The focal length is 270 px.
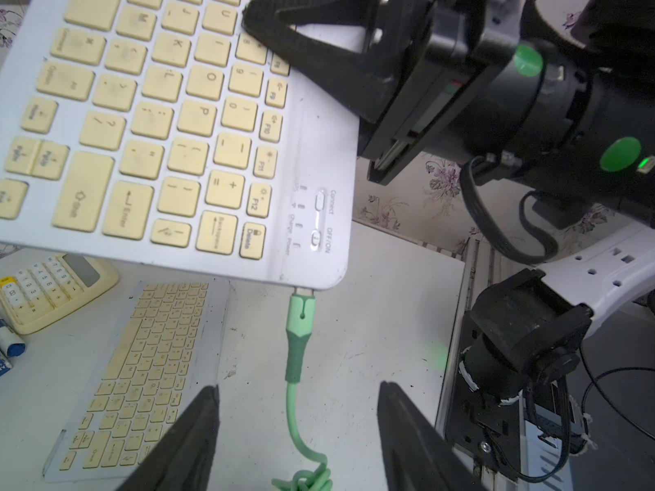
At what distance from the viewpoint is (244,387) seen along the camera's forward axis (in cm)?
32.2

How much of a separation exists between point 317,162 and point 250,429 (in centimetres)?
28.9

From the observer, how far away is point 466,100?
110 millimetres

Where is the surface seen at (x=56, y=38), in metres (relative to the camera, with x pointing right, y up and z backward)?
(-0.109, 0.078, -0.100)

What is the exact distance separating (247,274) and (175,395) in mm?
288

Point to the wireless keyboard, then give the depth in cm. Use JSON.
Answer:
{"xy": [151, 127], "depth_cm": 10.4}

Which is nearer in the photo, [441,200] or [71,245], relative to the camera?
[71,245]

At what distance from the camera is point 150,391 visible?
30.1 centimetres

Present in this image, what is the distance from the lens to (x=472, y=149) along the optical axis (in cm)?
14.4

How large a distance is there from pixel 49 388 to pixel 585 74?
0.512 m

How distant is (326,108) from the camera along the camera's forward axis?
0.425 ft

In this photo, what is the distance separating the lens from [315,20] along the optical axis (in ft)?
0.435

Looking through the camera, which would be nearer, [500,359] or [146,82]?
[146,82]

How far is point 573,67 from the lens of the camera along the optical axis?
0.124 metres

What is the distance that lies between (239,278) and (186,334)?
31.9cm

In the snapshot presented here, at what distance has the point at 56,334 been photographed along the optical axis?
337mm

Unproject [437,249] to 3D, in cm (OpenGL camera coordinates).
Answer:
(22.3, -0.8, -59.2)

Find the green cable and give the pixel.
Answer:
[299,323]

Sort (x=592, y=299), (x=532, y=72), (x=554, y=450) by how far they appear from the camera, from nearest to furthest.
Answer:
(x=532, y=72) → (x=592, y=299) → (x=554, y=450)
